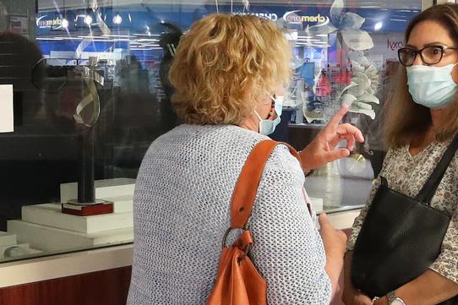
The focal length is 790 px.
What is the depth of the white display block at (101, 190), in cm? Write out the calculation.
Opposite edges: (59, 192), (134, 187)
Actual span: about 28.2 cm
Span in the image = sqrt((134 - 59)^2 + (192 - 187)^2) = 75 px
Depth = focal length * actual span / span in the image = 790 * 28.2 / 75 = 297.0 cm
